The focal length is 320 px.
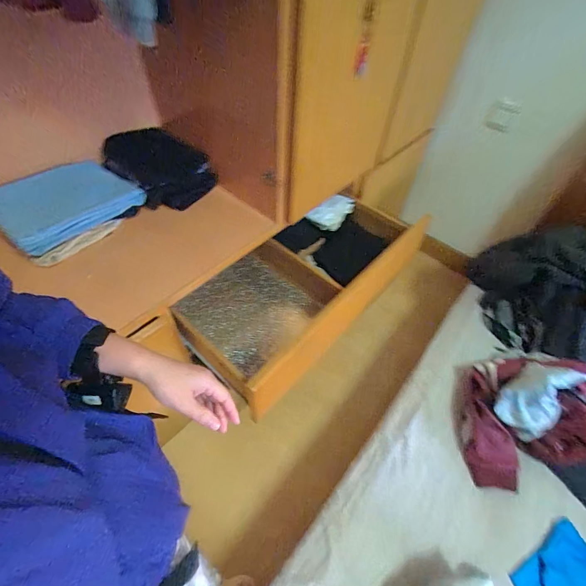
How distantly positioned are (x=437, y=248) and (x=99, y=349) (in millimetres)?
1552

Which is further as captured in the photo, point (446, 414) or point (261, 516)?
point (261, 516)

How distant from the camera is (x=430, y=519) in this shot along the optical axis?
732 mm

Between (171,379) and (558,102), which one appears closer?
(171,379)

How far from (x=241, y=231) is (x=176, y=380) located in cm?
59.9

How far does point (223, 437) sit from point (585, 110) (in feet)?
5.474

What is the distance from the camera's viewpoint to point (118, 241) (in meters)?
0.961

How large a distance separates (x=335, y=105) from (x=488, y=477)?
96.5cm

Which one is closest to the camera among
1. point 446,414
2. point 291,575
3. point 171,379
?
point 171,379

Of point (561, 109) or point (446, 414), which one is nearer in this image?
point (446, 414)

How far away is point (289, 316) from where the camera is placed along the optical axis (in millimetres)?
979

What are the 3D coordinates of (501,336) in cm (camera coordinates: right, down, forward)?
(67.9, 14.3, 103.0)

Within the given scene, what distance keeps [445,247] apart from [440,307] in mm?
305

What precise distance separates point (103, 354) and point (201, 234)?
632 mm

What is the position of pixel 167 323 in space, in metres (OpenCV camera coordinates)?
(-0.297, 0.071, 0.750)

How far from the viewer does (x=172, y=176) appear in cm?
94.3

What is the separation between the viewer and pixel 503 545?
0.686m

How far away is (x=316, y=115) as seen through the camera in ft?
2.592

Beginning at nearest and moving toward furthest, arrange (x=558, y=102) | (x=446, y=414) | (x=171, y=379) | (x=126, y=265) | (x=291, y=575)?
1. (x=171, y=379)
2. (x=291, y=575)
3. (x=446, y=414)
4. (x=126, y=265)
5. (x=558, y=102)

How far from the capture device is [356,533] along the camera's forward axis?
0.697 metres

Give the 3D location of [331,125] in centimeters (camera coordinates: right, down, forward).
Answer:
(10.1, -44.6, 84.5)

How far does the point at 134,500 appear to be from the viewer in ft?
1.098

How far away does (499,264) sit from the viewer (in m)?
1.067
